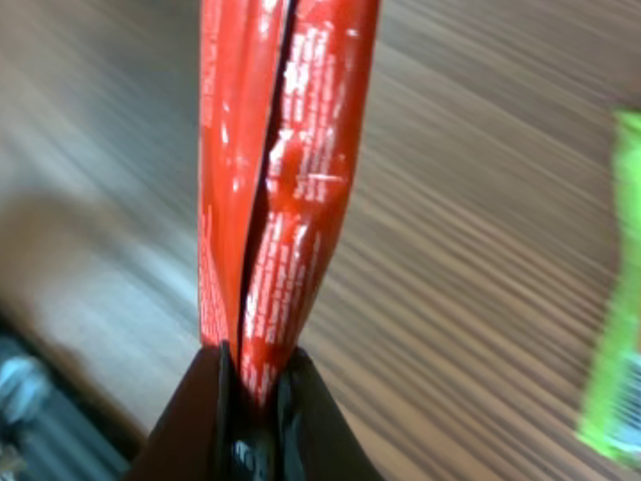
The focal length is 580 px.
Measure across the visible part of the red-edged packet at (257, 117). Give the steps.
Real span ≈ 2.3 cm
Edge pixels: (202, 111), (357, 128)
Apparent span = √((357 - 202)² + (128 - 111)²) = 156 px
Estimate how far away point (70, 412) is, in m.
0.35
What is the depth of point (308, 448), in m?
0.06
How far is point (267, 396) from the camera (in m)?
0.08
